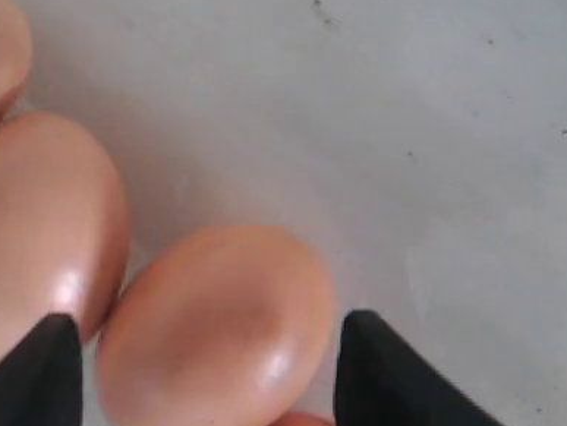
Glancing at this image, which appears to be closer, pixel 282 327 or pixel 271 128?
pixel 282 327

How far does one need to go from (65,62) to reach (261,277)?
82 millimetres

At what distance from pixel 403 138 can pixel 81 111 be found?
8.2 centimetres

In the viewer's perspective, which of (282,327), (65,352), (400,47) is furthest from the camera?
(400,47)

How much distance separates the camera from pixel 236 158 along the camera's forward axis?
0.597ft

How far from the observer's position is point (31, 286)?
0.453 ft

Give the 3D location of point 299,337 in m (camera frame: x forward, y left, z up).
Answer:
(0.144, -0.003, -0.024)

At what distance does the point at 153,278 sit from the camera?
149 mm

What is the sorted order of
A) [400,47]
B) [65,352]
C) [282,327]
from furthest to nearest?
[400,47] > [282,327] > [65,352]

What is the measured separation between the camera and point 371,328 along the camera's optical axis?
0.365 feet

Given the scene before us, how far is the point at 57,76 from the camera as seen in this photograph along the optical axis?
182 millimetres

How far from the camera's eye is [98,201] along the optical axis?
14.4cm

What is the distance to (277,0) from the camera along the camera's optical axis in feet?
0.561

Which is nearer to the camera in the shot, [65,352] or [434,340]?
[65,352]

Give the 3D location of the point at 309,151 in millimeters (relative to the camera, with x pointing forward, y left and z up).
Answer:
(179, -6, 15)

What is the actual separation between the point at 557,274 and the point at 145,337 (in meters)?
0.098

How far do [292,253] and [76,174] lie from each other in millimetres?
47

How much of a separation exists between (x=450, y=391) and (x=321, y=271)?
6.6 cm

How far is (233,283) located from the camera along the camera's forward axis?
142 mm

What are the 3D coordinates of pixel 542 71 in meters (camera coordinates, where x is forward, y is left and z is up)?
(0.168, -0.058, 0.032)

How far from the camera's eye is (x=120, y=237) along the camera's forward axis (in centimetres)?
15.2
